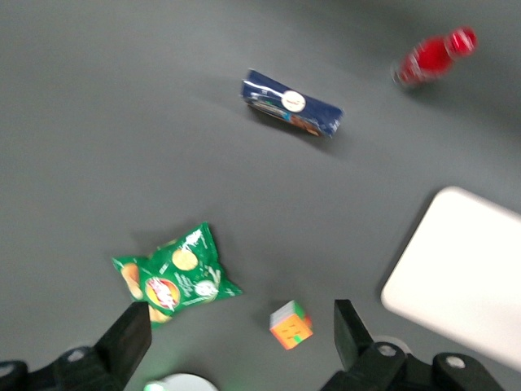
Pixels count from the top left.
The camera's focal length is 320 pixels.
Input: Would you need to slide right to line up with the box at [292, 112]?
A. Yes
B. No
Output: A. Yes
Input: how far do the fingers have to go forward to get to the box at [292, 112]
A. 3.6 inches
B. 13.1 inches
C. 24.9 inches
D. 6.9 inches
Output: B. 13.1 inches
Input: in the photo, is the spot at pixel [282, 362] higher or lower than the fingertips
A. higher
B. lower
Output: B. lower
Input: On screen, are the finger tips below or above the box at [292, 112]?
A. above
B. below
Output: B. below
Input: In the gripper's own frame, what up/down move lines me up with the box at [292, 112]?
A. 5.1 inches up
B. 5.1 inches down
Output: A. 5.1 inches up
